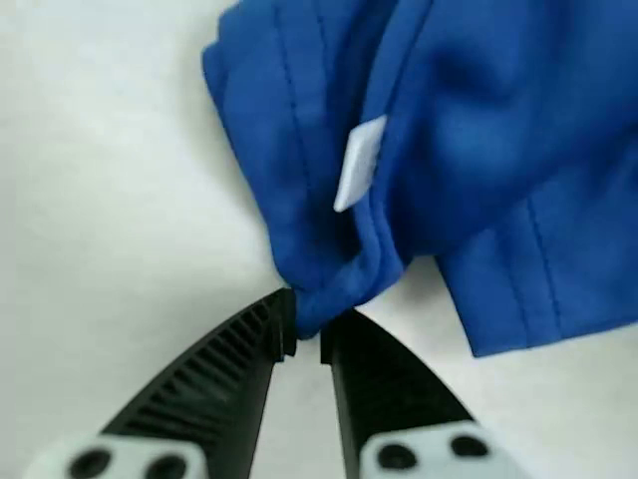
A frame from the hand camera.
In this photo, of the spot at (x=54, y=123) and the spot at (x=391, y=446), the more distant one is the spot at (x=54, y=123).
By my estimate, the bare white table @ (x=111, y=200) is 5 inches from the camera.
In the real scene, the spot at (x=132, y=298) and the spot at (x=280, y=384) are separated by 2 inches, point to point.
The spot at (x=157, y=350) has a depth from the camera of 5 inches.
Along the camera's viewing axis, the spot at (x=34, y=327) is 5 inches out.
Seen from the camera, the spot at (x=132, y=298) lies at a depth of 5 inches.
